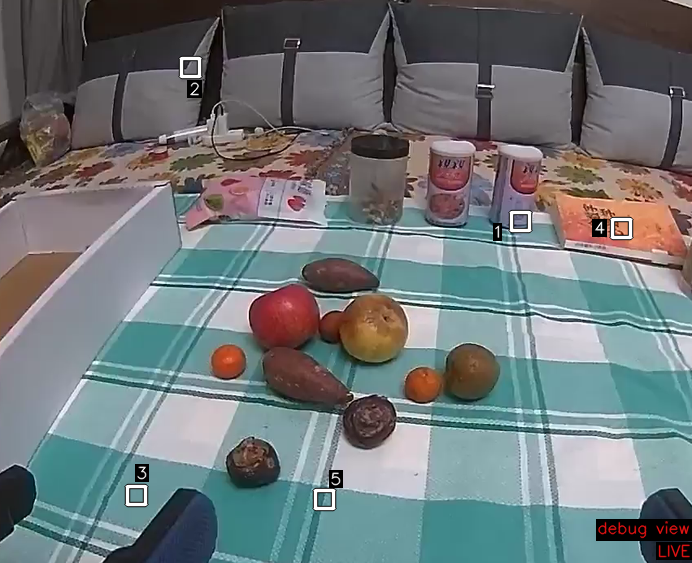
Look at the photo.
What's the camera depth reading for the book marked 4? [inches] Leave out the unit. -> 26.5
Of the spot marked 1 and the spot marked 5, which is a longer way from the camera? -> spot marked 1
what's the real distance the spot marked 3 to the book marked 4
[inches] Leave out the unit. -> 28.1
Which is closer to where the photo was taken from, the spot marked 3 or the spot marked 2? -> spot marked 3
